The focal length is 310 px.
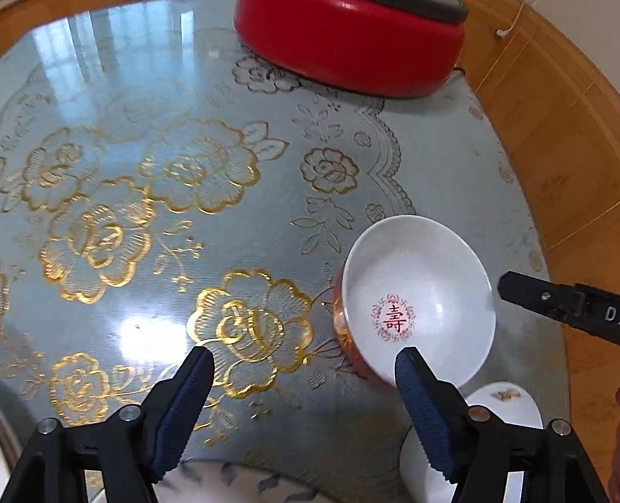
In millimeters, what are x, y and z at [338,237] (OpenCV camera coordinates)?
(23, -12, 249)

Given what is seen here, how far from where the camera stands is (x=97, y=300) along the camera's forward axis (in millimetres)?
189

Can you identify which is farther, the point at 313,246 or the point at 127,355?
the point at 313,246

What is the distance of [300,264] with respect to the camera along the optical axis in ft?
0.763

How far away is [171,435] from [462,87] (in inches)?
22.24

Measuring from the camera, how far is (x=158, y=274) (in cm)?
20.8

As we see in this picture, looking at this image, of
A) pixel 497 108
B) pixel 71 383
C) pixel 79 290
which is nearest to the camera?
pixel 71 383

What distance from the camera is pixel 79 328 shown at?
17.7cm

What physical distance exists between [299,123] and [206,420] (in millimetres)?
277

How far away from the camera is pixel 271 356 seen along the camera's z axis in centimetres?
20.1

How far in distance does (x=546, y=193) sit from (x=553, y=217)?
9.4 centimetres

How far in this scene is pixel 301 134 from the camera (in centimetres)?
29.1

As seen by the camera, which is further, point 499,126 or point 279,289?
point 499,126

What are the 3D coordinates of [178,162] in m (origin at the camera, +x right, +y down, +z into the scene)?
(-0.117, -0.081, 0.251)

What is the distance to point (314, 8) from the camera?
9.53 inches

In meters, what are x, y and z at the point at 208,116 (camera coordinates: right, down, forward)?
(-0.102, -0.137, 0.281)

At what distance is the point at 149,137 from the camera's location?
10.16 inches

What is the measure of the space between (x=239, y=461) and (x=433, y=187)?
0.298 m

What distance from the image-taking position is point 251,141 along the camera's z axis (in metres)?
0.276

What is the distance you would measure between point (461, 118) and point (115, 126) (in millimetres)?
434

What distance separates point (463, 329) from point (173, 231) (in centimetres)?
22.6

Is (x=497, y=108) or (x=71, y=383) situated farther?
(x=497, y=108)

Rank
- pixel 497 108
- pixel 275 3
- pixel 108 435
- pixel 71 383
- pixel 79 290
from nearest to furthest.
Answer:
pixel 108 435
pixel 71 383
pixel 79 290
pixel 275 3
pixel 497 108
